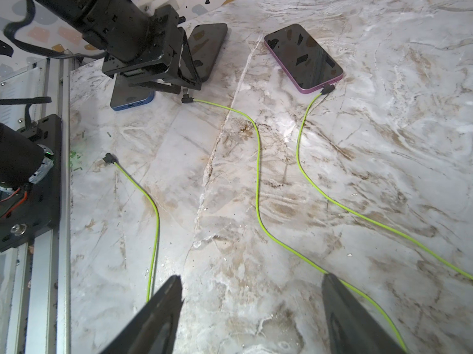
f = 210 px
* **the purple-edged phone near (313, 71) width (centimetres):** 7
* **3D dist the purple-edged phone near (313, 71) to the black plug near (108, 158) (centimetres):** 31
